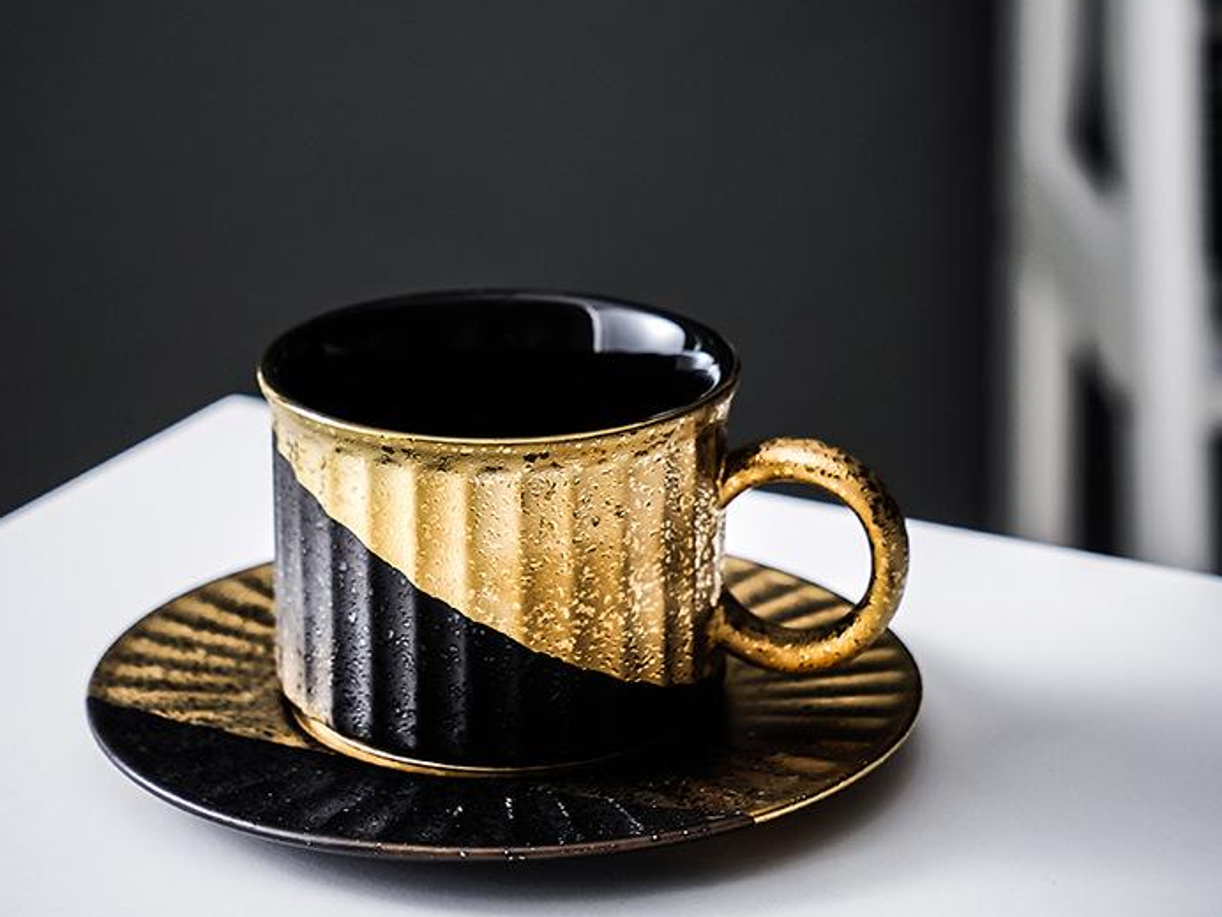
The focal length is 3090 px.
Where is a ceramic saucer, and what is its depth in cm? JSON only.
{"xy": [350, 806], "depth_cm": 50.7}
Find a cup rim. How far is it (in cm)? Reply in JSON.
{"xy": [507, 295], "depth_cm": 57.2}
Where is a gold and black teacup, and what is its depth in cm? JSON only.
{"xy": [525, 530], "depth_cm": 50.4}
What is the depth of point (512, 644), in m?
0.511
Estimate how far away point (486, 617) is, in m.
0.510
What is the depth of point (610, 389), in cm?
56.6
